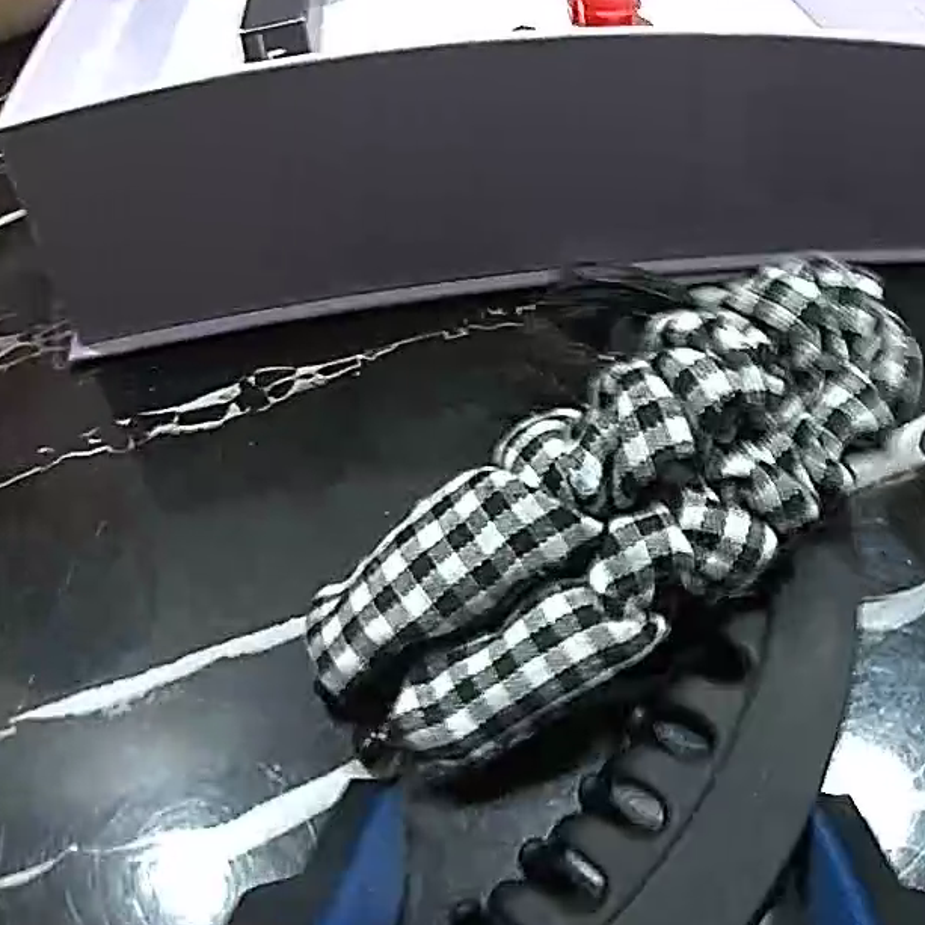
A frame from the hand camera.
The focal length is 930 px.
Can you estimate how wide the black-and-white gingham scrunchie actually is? About 3 cm, judging by the image.
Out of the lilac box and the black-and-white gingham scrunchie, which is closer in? The black-and-white gingham scrunchie is nearer the lens.
